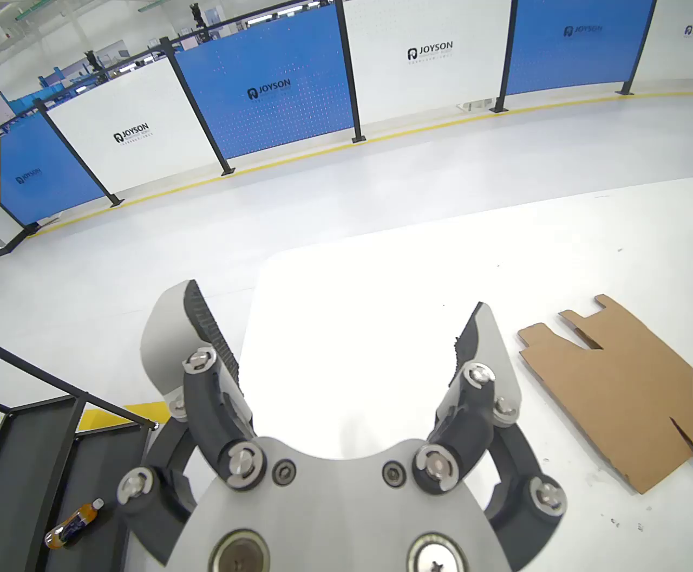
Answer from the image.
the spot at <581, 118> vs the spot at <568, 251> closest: the spot at <568, 251>
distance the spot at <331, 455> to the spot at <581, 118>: 3.416 metres
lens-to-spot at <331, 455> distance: 0.253 metres
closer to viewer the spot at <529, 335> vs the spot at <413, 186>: the spot at <529, 335>
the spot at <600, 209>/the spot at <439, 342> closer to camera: the spot at <439, 342>
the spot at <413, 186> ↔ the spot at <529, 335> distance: 1.835 metres
